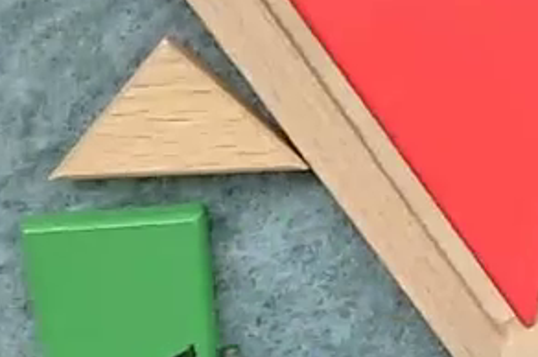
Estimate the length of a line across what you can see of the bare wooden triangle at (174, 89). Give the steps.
Real span ≈ 2.3 cm
Endpoints: (172, 42), (178, 175)
Span in pixels = √((178 - 172)² + (175 - 42)²) = 133 px
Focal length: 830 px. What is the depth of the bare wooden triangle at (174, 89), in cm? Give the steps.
Distance = focal length × real span / span in pixels = 830 × 2.3 / 133 = 14.4 cm
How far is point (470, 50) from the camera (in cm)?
14.3
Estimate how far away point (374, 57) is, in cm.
14.4
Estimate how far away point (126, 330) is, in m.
0.17
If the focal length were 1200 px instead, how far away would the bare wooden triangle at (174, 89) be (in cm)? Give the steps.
Distance = focal length × real span / span in pixels = 1200 × 2.3 / 133 = 20.8 cm
